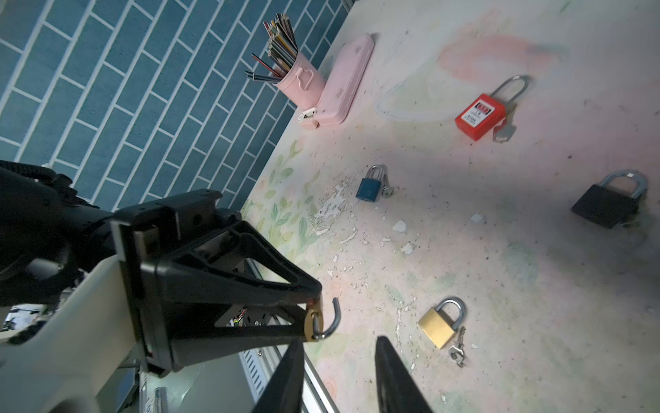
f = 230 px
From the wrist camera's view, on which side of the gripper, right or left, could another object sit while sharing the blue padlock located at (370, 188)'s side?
Right.
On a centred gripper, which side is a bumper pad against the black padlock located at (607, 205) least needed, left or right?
Left.
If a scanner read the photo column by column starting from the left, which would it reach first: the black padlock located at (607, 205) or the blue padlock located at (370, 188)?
The blue padlock.
